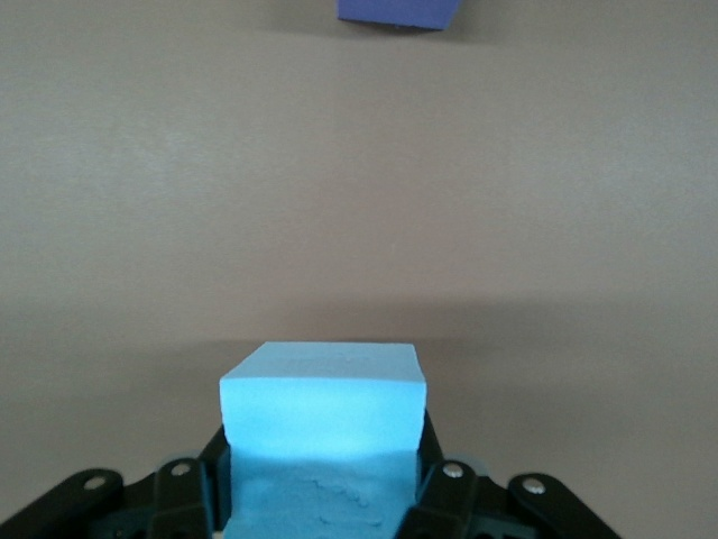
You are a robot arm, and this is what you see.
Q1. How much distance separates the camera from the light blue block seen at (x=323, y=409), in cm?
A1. I'd estimate 13.5 centimeters.

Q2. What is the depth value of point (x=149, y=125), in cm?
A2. I'd say 22.8 centimeters.

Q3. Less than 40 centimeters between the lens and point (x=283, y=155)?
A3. Yes.

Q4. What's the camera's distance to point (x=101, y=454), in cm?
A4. Roughly 23.9 centimeters from the viewpoint.

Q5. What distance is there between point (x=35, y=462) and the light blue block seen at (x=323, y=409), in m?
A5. Looks like 0.206 meters.

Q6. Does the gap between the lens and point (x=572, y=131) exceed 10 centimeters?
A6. Yes.

